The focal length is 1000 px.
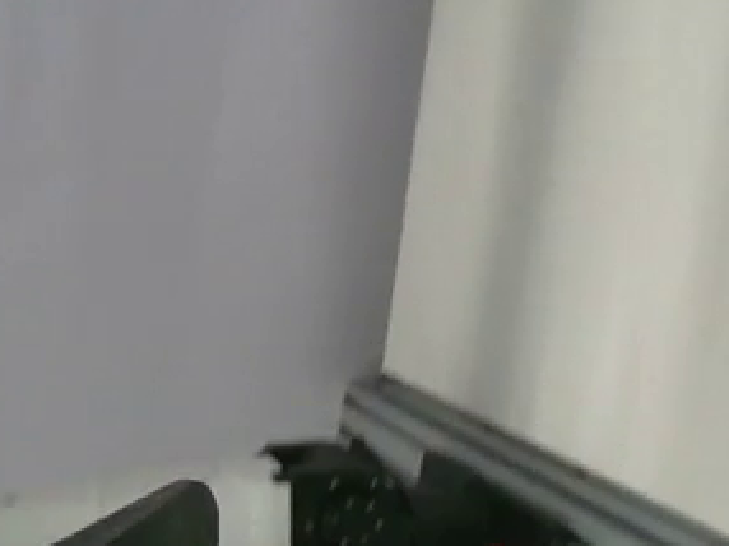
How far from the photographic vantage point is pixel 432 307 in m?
0.79

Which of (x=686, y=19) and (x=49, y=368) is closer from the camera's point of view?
(x=686, y=19)

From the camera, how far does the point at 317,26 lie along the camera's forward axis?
914mm

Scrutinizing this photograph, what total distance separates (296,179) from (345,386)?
196mm

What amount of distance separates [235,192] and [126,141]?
0.10 metres

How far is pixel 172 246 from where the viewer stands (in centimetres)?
89.4

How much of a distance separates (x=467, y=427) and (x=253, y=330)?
281 millimetres

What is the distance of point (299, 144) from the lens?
91.9 centimetres

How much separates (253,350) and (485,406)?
29.8cm

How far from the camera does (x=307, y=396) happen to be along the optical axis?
0.94 m

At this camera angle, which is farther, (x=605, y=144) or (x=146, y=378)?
(x=146, y=378)

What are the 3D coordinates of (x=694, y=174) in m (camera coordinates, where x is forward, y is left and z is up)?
(0.497, -0.168, 0.051)

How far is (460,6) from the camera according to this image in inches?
31.51

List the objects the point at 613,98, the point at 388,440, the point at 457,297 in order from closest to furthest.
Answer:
the point at 613,98, the point at 457,297, the point at 388,440

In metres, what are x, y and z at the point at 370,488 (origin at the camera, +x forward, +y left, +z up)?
(0.609, -0.004, -0.131)

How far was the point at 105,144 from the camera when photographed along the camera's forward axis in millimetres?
869

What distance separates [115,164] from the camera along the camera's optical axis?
874 millimetres

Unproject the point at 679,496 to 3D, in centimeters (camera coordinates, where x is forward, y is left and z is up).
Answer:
(48.2, -15.8, -11.3)

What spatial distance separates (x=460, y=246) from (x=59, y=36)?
362 mm

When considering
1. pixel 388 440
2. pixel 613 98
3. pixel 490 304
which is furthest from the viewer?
pixel 388 440

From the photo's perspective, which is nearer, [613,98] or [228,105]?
[613,98]

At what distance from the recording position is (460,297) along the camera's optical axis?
74.6 cm

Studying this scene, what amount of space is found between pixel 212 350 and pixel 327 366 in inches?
4.15
